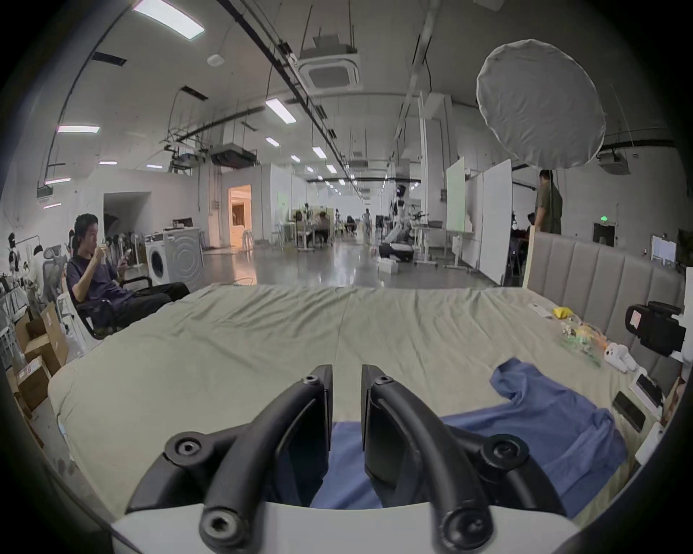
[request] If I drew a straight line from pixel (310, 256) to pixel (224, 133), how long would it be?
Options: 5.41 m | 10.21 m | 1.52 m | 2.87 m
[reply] 5.41 m
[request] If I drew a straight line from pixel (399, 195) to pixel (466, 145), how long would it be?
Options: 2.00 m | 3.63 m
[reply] 3.63 m
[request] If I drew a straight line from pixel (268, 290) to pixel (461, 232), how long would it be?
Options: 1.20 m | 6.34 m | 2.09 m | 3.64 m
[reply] 3.64 m
